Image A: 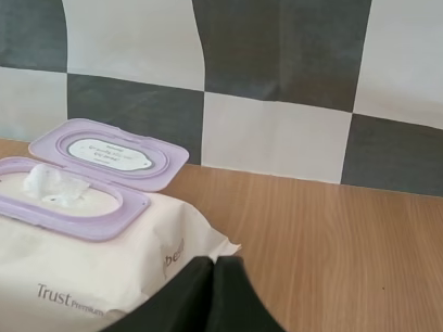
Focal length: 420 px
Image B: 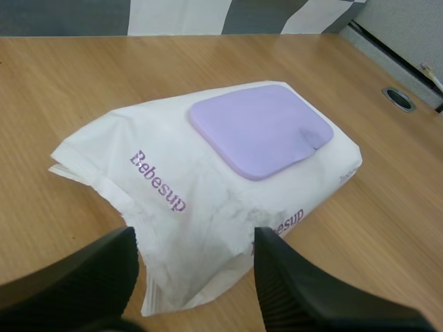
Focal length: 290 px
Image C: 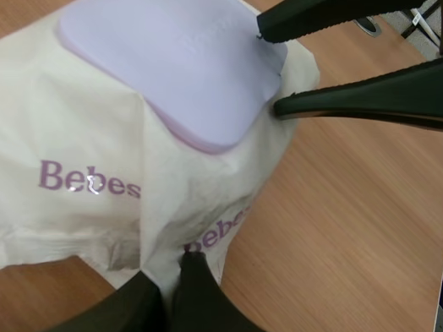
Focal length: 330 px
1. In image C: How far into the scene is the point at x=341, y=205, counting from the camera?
The camera is separated from the point at x=341, y=205 by 24 cm.
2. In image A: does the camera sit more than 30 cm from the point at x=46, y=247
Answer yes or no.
No.
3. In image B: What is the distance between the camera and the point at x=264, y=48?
Looking through the camera, the point at x=264, y=48 is about 44 cm away.
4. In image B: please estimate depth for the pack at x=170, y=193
The depth of the pack at x=170, y=193 is 15 cm.
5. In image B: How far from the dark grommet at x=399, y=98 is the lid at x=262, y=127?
The distance separating the lid at x=262, y=127 and the dark grommet at x=399, y=98 is roughly 47 cm.
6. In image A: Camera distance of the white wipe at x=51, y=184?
Seen from the camera, the white wipe at x=51, y=184 lies at a depth of 29 cm.
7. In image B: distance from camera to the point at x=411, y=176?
From the lens, the point at x=411, y=176 is about 37 cm away.
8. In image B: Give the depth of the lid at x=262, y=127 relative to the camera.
Seen from the camera, the lid at x=262, y=127 lies at a depth of 18 cm.
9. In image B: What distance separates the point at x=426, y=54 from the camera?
The camera sees the point at x=426, y=54 at a depth of 55 cm.
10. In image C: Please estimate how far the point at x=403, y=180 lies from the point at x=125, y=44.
The distance of the point at x=403, y=180 from the point at x=125, y=44 is about 28 cm.
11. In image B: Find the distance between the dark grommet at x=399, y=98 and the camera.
The camera's distance to the dark grommet at x=399, y=98 comes out to 52 cm.
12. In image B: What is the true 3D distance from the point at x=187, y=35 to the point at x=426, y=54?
A straight line from the point at x=187, y=35 to the point at x=426, y=54 would be 49 cm long.
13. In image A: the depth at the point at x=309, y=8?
Along the camera's viewing axis, the point at x=309, y=8 is 35 cm out.
